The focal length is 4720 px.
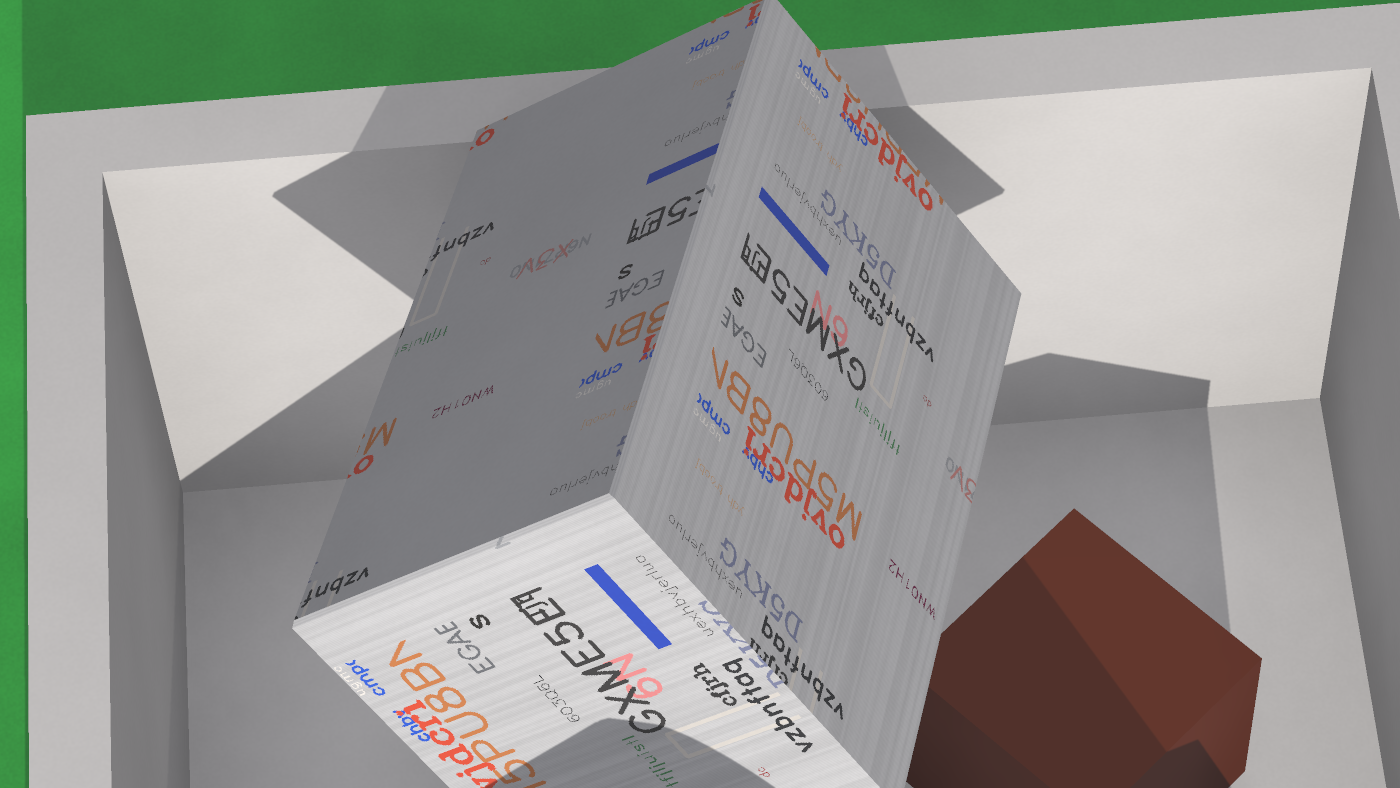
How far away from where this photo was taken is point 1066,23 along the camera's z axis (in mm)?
1016

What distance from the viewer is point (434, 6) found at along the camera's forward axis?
1023mm

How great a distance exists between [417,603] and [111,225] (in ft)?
0.457

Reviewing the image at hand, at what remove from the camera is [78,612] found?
811 mm

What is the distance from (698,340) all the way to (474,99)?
11.4cm

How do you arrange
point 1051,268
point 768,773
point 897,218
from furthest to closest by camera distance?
point 1051,268 > point 897,218 > point 768,773

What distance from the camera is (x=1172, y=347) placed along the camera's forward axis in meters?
0.940

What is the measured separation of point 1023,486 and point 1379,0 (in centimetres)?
14.6

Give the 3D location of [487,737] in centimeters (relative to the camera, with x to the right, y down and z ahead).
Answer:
(-3.5, 5.7, 77.9)

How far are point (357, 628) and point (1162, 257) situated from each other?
0.703 ft

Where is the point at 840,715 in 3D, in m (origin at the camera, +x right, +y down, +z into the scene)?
(0.023, 0.052, 0.765)

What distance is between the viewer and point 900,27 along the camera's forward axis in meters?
1.016

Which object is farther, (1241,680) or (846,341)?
(1241,680)

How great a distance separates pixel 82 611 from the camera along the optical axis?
0.811 m

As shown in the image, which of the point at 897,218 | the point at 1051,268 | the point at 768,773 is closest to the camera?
the point at 768,773

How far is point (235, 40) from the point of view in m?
1.020

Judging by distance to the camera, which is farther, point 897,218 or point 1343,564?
point 1343,564

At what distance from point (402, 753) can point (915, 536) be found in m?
0.163

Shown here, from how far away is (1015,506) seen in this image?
95.0 centimetres

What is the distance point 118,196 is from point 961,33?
0.739ft

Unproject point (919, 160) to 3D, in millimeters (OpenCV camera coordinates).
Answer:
(41, -43, 876)

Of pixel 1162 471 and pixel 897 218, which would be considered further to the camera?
pixel 1162 471

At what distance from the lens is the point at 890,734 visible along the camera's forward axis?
30.51 inches
